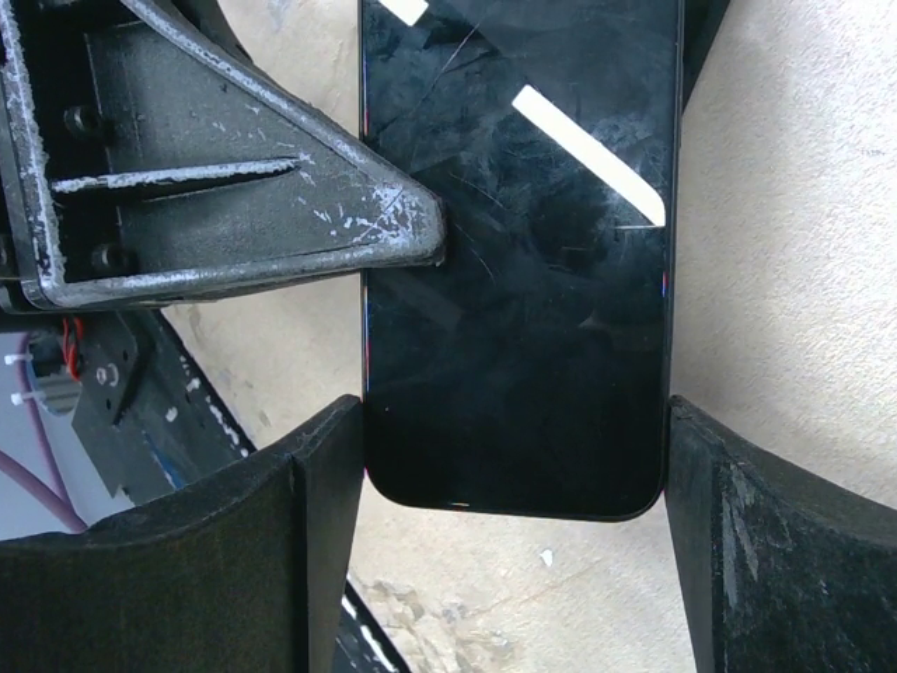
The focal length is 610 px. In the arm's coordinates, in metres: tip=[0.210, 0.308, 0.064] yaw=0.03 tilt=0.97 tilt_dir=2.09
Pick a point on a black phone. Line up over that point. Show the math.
Black phone: at (523, 90)
Spot straight below the gripper: (513, 408)
Error right in the image ≈ 0.010 m
Error up in the image ≈ 0.072 m
Image right, in the arm's axes = (cos(yaw), sin(yaw)) = (cos(0.03), sin(0.03)) = (1.000, 0.030)
Image up, in the arm's axes = (-sin(yaw), cos(yaw)) = (-0.030, 1.000)
Move = error right × image right + error up × image up = 0.010 × (1.000, 0.030) + 0.072 × (-0.030, 1.000) = (0.008, 0.072) m
New position = tip + move = (0.210, 0.308) + (0.008, 0.072) = (0.218, 0.380) m
Length of the move = √(0.008² + 0.072²) = 0.072 m
Lined up before moving (within 0.02 m)? 0.072 ≥ 0.02, so no
